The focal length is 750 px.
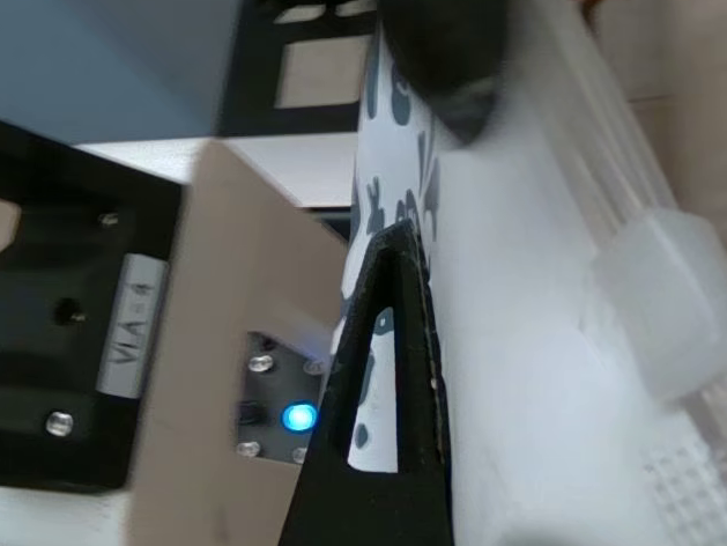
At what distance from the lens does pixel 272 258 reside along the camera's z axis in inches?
11.10

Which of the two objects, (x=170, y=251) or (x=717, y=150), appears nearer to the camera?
(x=170, y=251)

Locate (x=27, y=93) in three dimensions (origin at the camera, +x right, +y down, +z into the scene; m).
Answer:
(-0.505, -0.271, 1.112)

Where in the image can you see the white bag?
(544, 397)

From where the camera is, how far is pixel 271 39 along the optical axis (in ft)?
1.789

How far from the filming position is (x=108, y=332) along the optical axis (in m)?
0.207

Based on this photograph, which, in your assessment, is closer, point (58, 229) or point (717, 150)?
point (58, 229)

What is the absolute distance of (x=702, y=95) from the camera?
0.872ft

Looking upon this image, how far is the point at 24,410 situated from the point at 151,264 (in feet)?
0.175

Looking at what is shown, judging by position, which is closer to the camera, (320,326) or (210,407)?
(210,407)

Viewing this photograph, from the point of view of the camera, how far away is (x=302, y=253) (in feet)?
1.011

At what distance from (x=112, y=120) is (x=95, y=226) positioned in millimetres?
1035

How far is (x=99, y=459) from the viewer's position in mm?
201

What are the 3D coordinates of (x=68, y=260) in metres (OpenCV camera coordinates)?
(-0.085, -0.004, 0.214)

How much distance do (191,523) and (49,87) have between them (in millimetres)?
1018

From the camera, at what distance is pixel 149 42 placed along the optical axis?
1.038 m

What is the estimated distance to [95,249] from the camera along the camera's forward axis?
0.214 m
